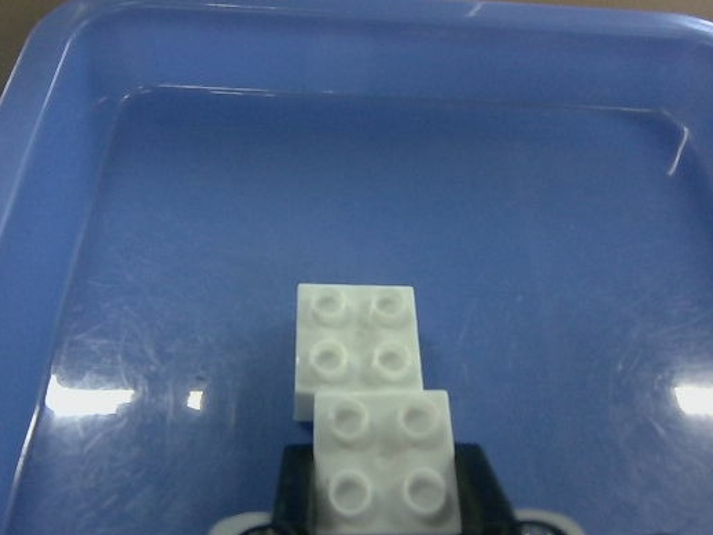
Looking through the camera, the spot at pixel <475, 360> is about 0.19 metres away.
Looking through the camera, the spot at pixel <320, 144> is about 0.23 metres away.
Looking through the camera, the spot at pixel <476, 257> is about 0.21 metres away.
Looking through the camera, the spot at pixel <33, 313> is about 0.18 metres away.
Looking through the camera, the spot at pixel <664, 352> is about 0.20 metres away.
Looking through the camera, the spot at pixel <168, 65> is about 0.24 metres away.
